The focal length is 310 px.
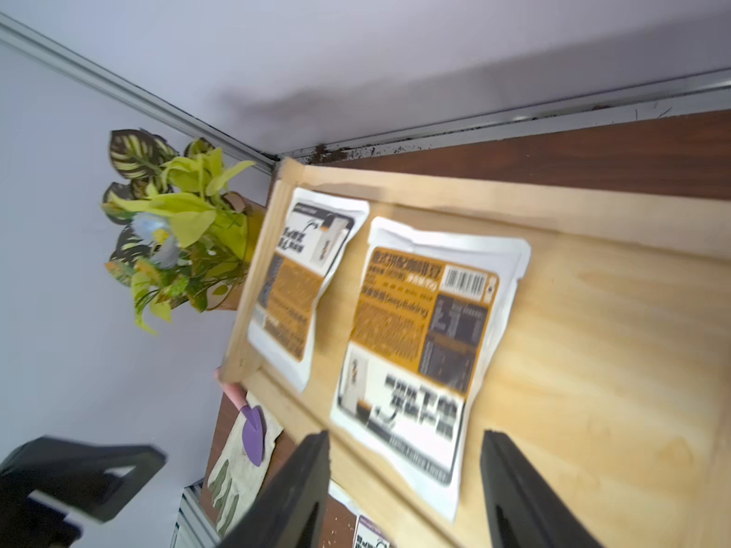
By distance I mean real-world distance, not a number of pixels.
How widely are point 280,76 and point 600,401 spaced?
0.50m

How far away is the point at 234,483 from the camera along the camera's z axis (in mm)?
598

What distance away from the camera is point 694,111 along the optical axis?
0.868 feet

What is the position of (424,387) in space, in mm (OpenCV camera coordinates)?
(29, 50, 145)

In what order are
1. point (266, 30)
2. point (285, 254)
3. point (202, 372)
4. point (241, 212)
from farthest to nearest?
point (202, 372)
point (241, 212)
point (266, 30)
point (285, 254)

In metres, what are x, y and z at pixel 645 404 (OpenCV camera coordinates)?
(0.102, 0.044, 0.105)

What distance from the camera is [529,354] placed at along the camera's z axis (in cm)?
13.3

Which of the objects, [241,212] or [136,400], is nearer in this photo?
[241,212]

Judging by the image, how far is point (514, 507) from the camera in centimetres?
6.8

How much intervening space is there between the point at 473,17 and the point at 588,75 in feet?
0.45

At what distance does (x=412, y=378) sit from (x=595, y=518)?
8.3 centimetres

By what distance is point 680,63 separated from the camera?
0.26 metres

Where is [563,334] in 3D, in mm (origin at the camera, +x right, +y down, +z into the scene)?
(84, 24, 126)

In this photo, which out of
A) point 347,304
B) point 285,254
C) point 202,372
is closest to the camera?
point 347,304

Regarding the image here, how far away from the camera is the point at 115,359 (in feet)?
2.02

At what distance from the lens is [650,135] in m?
0.28

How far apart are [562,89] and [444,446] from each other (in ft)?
1.24

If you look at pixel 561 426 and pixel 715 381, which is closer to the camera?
pixel 715 381

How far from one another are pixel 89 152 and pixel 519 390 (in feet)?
2.33

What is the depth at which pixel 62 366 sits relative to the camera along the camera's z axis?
56.5 centimetres

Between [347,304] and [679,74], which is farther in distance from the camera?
[679,74]

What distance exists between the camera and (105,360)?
604 mm

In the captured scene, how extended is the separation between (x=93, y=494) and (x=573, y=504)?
27.2 cm
